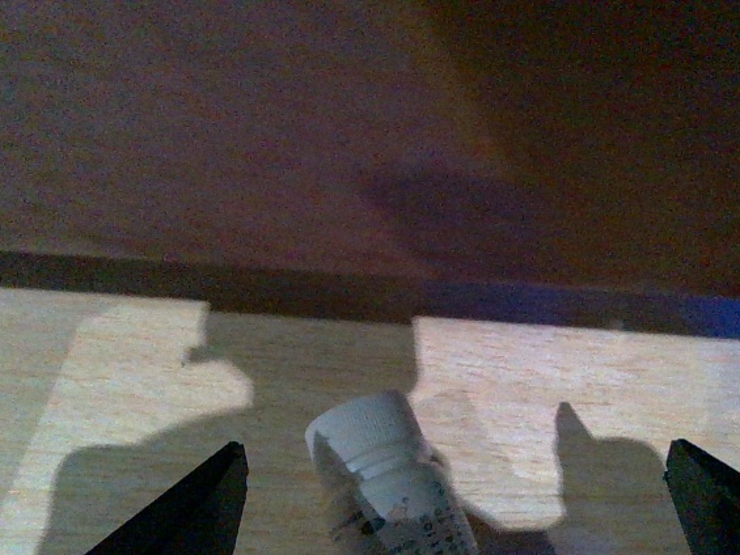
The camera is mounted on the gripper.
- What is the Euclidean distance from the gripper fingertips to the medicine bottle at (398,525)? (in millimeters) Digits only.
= 22
